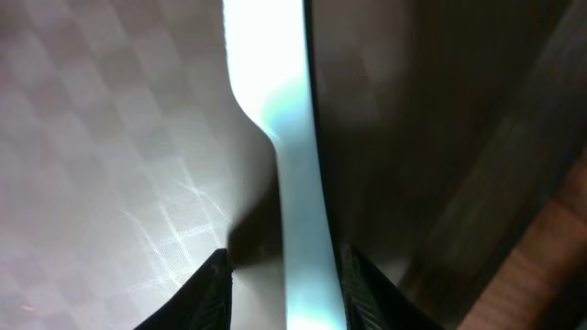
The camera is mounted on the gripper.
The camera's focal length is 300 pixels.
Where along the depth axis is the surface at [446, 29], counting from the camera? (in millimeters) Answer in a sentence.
The surface at [446, 29] is at a depth of 86 millimetres.
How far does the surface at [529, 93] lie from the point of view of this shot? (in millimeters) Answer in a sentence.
The surface at [529, 93] is at a depth of 88 millimetres.
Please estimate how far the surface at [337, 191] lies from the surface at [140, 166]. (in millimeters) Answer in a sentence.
In the real scene, the surface at [337, 191] and the surface at [140, 166] are separated by 64 millimetres, point to point.
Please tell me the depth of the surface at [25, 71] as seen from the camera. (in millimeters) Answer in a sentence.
From the look of it, the surface at [25, 71] is 92 millimetres from the camera.
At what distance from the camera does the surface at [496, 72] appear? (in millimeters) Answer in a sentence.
Seen from the camera, the surface at [496, 72] lies at a depth of 88 millimetres.
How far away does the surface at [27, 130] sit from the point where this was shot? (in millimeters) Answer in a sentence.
The surface at [27, 130] appears at a camera distance of 96 millimetres.
